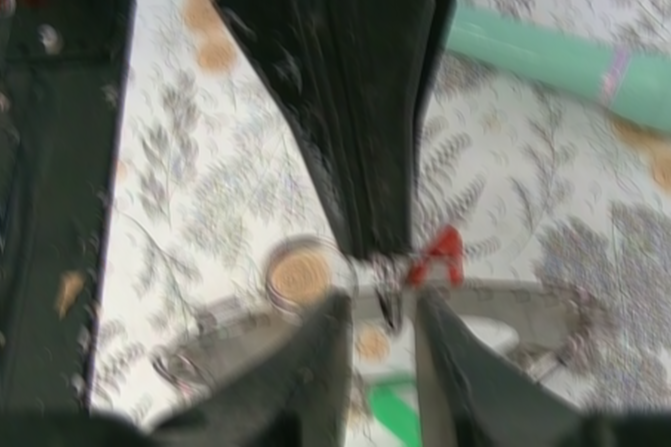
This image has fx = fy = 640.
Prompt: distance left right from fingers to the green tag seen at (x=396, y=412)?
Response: It's 0.7 cm to the right.

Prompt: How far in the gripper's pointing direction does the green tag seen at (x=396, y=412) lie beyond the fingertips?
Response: Looks like 5.6 cm.

